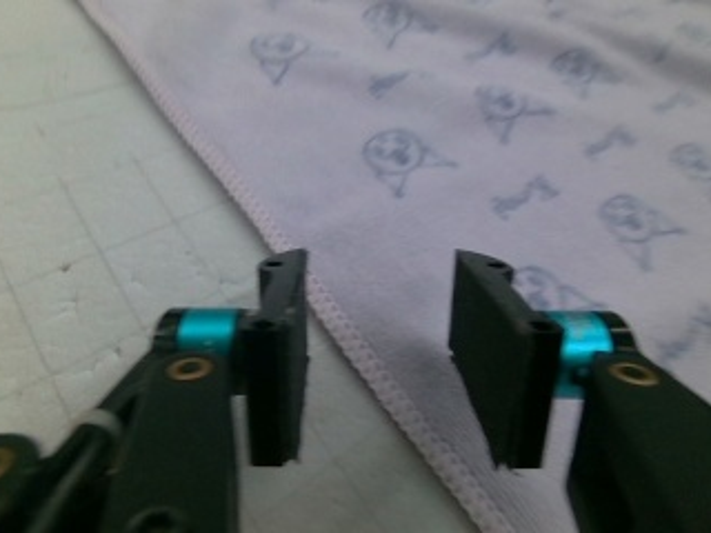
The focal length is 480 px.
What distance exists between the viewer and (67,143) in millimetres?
130

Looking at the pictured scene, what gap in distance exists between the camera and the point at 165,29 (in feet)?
0.547

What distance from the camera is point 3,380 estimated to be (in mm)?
94

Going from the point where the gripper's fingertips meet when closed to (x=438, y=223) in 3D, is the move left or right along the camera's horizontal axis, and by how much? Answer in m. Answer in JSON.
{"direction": "right", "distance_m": 0.019}

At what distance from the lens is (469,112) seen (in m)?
0.176

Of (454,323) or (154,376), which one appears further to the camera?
(454,323)

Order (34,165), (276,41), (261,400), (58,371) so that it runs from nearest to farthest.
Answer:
(261,400)
(58,371)
(34,165)
(276,41)

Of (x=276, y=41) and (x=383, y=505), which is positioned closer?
(x=383, y=505)

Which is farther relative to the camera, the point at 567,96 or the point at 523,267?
the point at 567,96

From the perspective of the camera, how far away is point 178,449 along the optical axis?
0.052m

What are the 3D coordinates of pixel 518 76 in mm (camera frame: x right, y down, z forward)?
(66, -77, 197)

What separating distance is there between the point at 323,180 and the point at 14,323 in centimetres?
8.6

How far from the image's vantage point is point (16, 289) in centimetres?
10.4

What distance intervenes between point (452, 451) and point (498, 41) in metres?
0.174

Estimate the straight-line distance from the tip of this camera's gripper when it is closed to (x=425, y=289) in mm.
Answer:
16

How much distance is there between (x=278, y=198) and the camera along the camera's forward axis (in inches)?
5.36

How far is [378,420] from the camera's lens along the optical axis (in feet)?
0.353

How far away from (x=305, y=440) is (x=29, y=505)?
59mm

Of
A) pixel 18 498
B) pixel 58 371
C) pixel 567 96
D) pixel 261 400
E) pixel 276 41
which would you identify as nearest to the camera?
pixel 18 498

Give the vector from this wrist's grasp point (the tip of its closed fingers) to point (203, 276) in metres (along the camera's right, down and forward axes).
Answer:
(-0.042, -0.005, 0.003)

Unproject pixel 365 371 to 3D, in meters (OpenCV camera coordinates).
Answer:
(0.002, 0.025, 0.113)

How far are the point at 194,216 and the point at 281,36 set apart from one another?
0.301 ft

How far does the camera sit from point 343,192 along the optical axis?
0.456 ft

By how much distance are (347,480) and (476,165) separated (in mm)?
109

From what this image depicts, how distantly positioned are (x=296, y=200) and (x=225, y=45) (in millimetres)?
74

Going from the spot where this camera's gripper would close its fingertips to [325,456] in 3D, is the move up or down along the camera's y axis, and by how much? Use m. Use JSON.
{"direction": "down", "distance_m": 0.032}

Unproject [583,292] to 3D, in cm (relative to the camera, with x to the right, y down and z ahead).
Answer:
(6.1, 0.7, 13.2)
